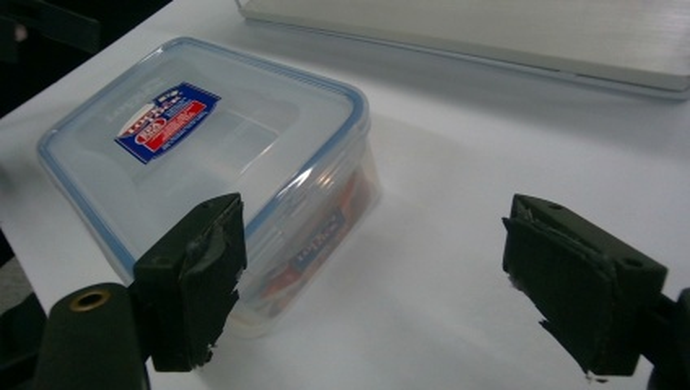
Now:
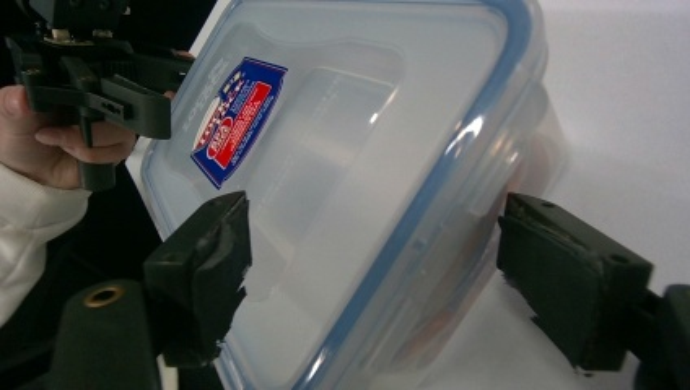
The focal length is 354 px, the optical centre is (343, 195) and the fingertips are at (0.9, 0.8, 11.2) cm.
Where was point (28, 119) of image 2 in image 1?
out of view
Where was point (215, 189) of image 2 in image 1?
[142, 164]
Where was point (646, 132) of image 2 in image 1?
[420, 188]
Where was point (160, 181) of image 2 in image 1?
[66, 156]
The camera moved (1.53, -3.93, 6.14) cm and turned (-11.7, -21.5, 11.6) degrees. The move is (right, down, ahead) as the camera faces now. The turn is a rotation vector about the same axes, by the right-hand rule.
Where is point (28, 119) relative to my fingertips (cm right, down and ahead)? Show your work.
Match in image 1: out of view, so can't triangulate
Estimated depth ≈ 22.0 cm
Right of the camera ≈ -19.8 cm
Down from the camera ≈ -4.8 cm
Offset = (right, down, depth) - fingertips = (-19.8, -4.8, 22.0) - (0.9, 0.8, 11.2) = (-20.7, -5.6, 10.8) cm
Between the fingers? no
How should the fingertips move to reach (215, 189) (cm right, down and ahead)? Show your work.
Match in image 1: (142, 164)
Lens distortion: small
Corrected for the turn = (142, 164) rotated by (11.7, 21.5, -11.6) degrees = (281, 122)
Shift in y = 122 - 189 = -67 px
Pixels from centre = 122 - 195 = -73 px
Depth = (focal length × move down - pixels from centre × move ahead) / shift = (354 × (-3.93) - (-73) × 6.14) / (-67) = (-1391.22 - (-448.22)) / (-67) = -943 / (-67) = 14.1 cm
Right of the camera = (x - centre x) × depth / focal length = (215 - 343) × 14.1 / 354 = -5.1 cm
Down from the camera = (y - centre y) × depth / focal length = (189 - 195) × 14.1 / 354 = -0.2 cm
Offset = (right, down, depth) - fingertips = (-5.1, -0.2, 14.1) - (0.9, 0.8, 11.2) = (-6.0, -1.0, 2.9) cm
Between the fingers? no
